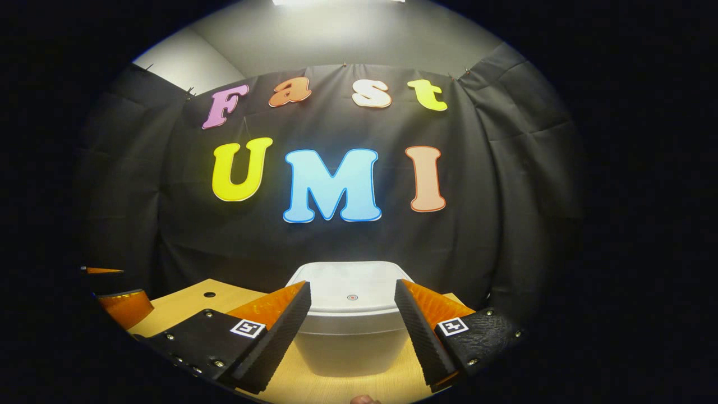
The spot at pixel (317, 91) sits 66 cm from the camera.
Looking through the camera, the spot at pixel (365, 143) is about 65 cm away.
The camera is separated from the spot at pixel (215, 128) by 59 cm.
Straight-line distance, the spot at pixel (506, 172) to the spot at pixel (215, 128): 139 cm.
The z-distance from the camera to the spot at pixel (506, 172) is 59 cm.
The distance separating the spot at pixel (450, 207) and the spot at pixel (373, 126) is roughly 49 cm.
